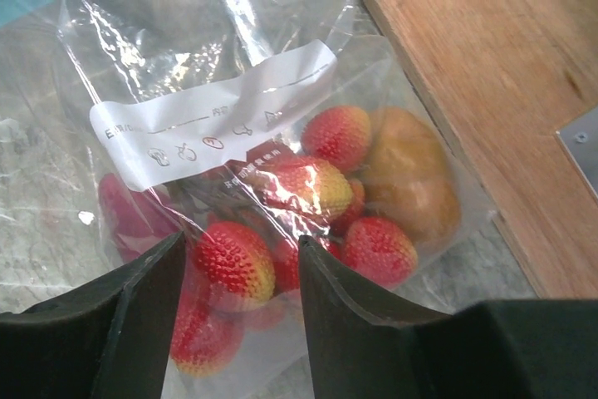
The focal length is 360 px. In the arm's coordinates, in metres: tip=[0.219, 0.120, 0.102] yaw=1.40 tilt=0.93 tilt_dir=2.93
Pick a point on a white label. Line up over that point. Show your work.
White label: at (172, 136)
Spot straight below the gripper: (239, 243)
Gap right in the image: about -0.028 m
Gap up in the image: about 0.044 m
Image right, in the arm's axes = (cos(yaw), sin(yaw)) = (cos(1.40), sin(1.40)) = (0.170, 0.985)
Image up, in the arm's axes = (-sin(yaw), cos(yaw)) = (-0.985, 0.170)
Move = gap right * image right + gap up * image up = -0.028 * (0.170, 0.985) + 0.044 * (-0.985, 0.170) = (-0.048, -0.020) m
New position = tip + move = (0.219, 0.120) + (-0.048, -0.020) = (0.171, 0.100) m
Length of the move = sqrt((-0.048)^2 + (-0.020)^2) = 0.052 m
Lined up to begin with (within 0.02 m)? 0.052 >= 0.02, so no
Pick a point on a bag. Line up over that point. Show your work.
Bag: at (235, 103)
Spot straight below the gripper: (239, 243)
Gap right in the image: about -0.002 m
Gap up in the image: about 0.061 m
Image right, in the arm's axes = (cos(yaw), sin(yaw)) = (cos(1.40), sin(1.40)) = (0.170, 0.985)
Image up, in the arm's axes = (-sin(yaw), cos(yaw)) = (-0.985, 0.170)
Move = gap right * image right + gap up * image up = -0.002 * (0.170, 0.985) + 0.061 * (-0.985, 0.170) = (-0.060, 0.008) m
New position = tip + move = (0.219, 0.120) + (-0.060, 0.008) = (0.159, 0.128) m
Length of the move = sqrt((-0.060)^2 + 0.008^2) = 0.061 m
Lined up to begin with (within 0.02 m)? 0.061 >= 0.02, so no
